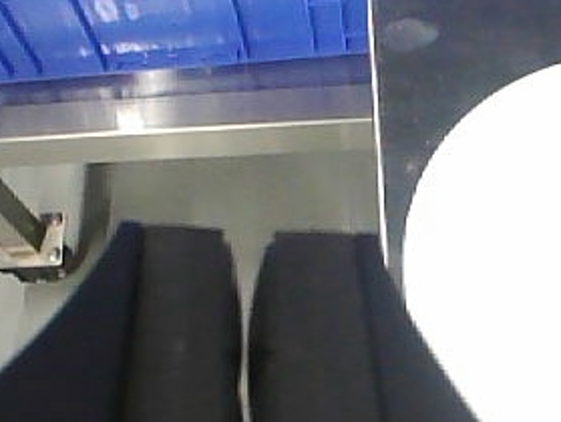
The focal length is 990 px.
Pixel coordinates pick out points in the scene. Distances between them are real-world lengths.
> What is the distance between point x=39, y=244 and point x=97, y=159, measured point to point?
It's about 316 mm.
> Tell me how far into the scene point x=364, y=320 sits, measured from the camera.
Its depth is about 99 mm.
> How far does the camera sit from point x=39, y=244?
Its depth is about 1227 mm.
